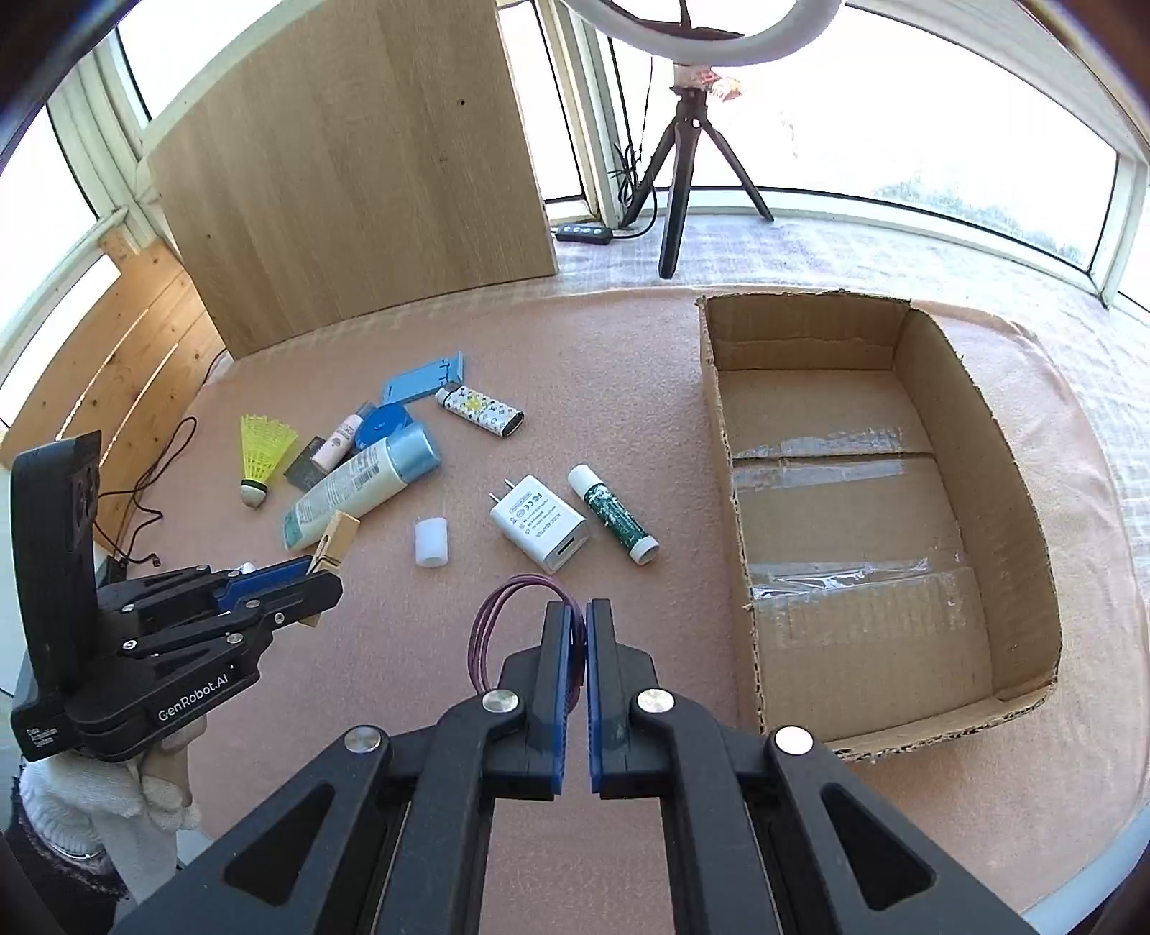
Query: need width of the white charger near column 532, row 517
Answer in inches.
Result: 1.4 in
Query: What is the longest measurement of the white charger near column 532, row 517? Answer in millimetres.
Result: 51 mm
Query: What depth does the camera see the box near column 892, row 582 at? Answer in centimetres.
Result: 19.7 cm
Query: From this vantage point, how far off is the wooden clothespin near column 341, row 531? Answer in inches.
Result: 8.1 in
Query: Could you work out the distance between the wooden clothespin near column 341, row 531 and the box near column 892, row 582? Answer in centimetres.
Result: 29.7 cm
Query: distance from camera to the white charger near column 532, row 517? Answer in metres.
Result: 0.245 m
